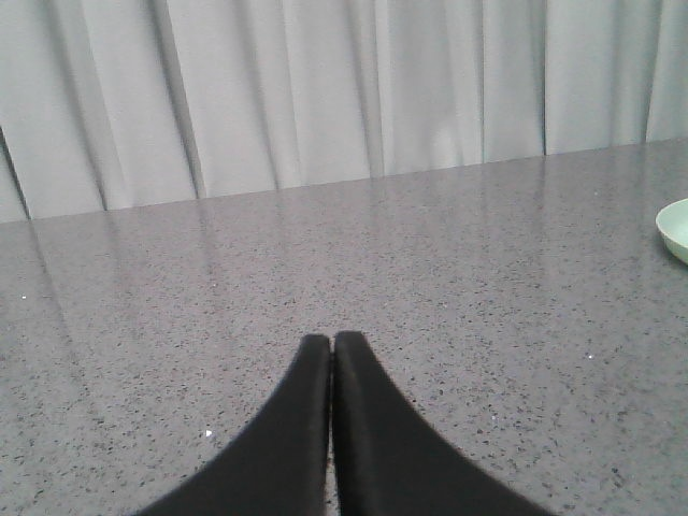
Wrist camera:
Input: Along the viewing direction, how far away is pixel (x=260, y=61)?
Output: I'd estimate 29 in.
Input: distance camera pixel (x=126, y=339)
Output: Approximately 16 in.
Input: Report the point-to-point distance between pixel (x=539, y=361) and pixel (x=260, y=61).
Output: Roughly 22 in.
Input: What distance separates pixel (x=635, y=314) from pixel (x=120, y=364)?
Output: Around 14 in, point to point.
